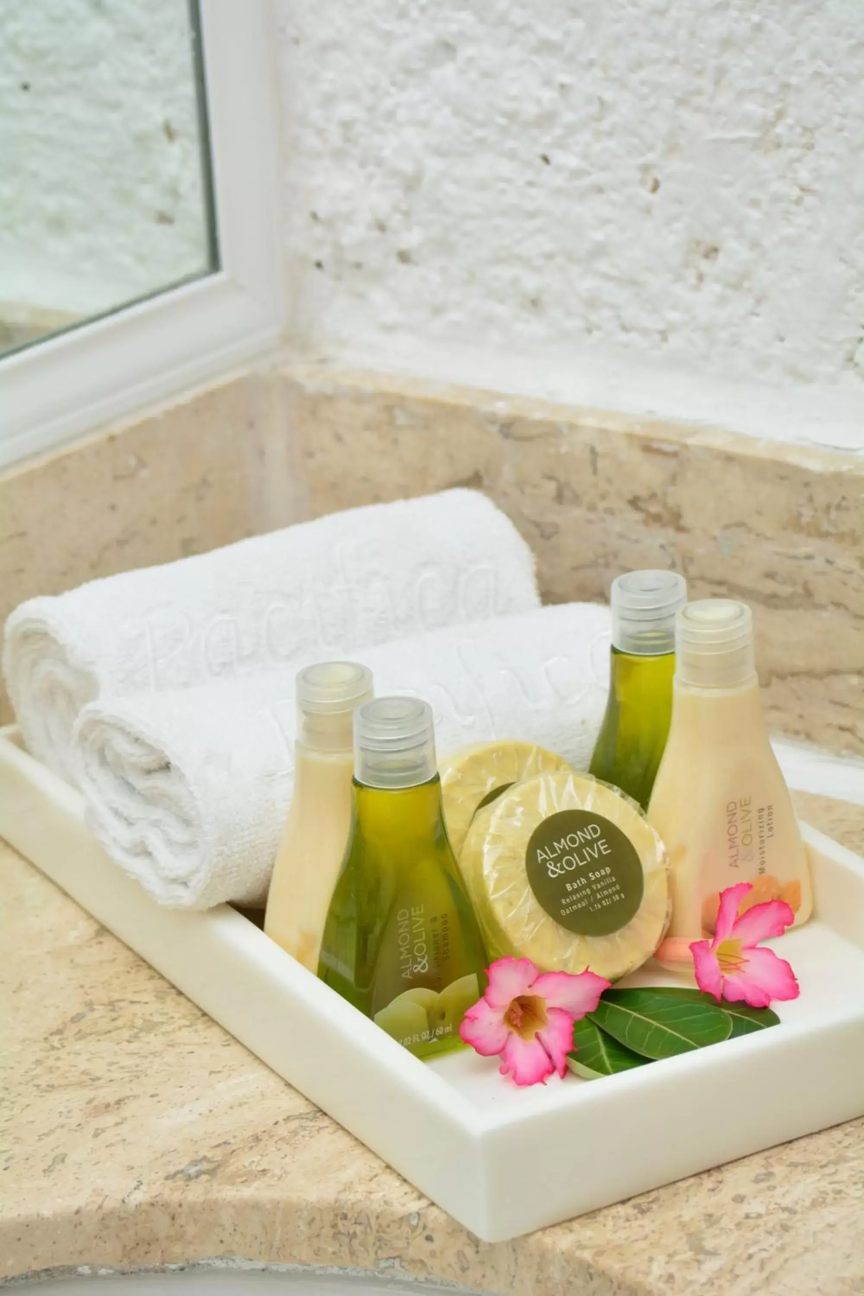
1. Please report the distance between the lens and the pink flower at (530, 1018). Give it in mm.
Roughly 643 millimetres from the viewpoint.
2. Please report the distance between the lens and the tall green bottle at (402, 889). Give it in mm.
Roughly 646 millimetres from the viewpoint.
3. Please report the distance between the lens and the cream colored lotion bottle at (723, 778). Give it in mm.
Roughly 679 millimetres from the viewpoint.
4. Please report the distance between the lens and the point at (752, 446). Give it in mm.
Roughly 794 millimetres from the viewpoint.
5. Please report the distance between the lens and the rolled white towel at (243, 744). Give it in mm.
Roughly 700 millimetres from the viewpoint.
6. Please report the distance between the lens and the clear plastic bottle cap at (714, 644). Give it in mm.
Roughly 662 millimetres from the viewpoint.
